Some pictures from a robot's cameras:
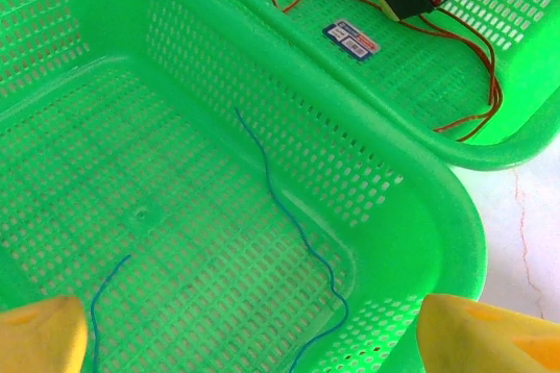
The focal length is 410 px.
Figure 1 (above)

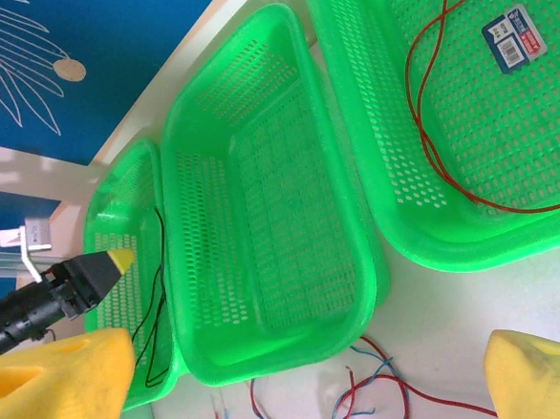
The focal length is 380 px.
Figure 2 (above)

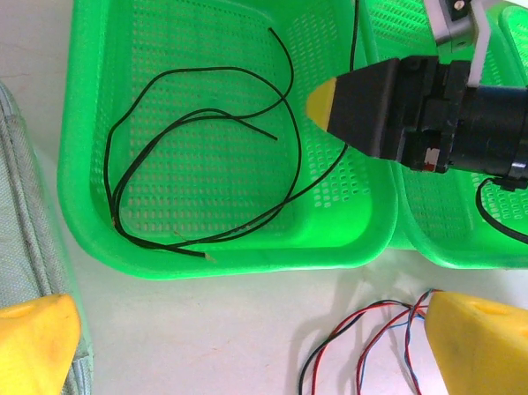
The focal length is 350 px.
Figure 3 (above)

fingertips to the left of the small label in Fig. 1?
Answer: yes
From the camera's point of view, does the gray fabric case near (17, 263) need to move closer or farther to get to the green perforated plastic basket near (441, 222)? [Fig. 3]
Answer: farther
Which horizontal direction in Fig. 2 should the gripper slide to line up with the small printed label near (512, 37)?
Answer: right
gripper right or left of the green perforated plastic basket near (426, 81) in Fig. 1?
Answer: left
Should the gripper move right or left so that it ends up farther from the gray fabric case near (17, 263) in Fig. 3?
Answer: right
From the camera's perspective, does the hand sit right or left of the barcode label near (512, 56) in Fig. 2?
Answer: left
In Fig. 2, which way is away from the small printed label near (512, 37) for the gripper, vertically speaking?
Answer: down
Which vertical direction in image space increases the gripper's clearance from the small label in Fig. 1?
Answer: down
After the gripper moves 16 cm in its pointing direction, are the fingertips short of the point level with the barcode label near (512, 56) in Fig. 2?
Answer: yes
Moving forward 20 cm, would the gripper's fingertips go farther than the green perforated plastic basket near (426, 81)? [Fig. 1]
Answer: no
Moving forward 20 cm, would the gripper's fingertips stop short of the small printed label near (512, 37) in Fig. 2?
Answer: yes
